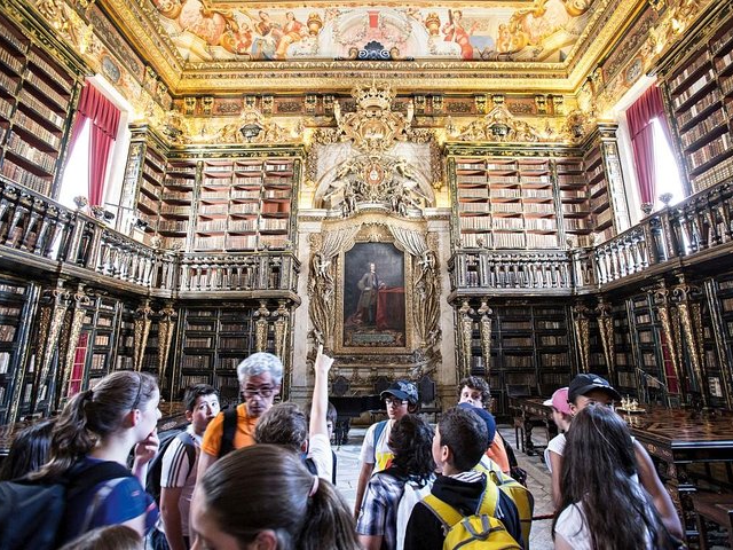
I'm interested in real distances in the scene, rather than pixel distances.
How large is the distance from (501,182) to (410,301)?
375 cm

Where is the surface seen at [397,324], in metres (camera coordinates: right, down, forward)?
(0.73, 1.14, 8.58)

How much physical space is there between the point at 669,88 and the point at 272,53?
30.7 ft

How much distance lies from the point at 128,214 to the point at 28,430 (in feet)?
25.6

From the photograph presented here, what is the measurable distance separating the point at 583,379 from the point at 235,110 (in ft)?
35.3

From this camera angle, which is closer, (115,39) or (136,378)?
(136,378)

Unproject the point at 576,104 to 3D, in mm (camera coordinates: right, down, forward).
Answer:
(5650, -4568, 9839)

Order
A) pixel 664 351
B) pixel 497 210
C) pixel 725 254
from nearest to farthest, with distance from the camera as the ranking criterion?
pixel 725 254
pixel 664 351
pixel 497 210

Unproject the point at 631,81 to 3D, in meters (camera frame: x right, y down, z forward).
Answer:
(5.70, -4.15, 7.83)

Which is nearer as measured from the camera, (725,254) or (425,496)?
(425,496)

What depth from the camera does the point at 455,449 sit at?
1356 millimetres

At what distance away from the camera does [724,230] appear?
453 cm

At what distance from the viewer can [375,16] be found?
1029 cm

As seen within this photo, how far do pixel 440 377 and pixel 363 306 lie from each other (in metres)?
2.35

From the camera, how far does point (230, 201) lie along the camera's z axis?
9.30 metres

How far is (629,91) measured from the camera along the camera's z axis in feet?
26.1

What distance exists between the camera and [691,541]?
2672mm

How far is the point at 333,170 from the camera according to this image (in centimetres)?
977

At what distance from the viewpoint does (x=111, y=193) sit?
328 inches

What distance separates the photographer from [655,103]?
7362mm

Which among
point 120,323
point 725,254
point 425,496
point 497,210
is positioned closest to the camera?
point 425,496

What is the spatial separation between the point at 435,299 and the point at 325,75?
673 cm

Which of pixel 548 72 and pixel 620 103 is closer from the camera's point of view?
pixel 620 103
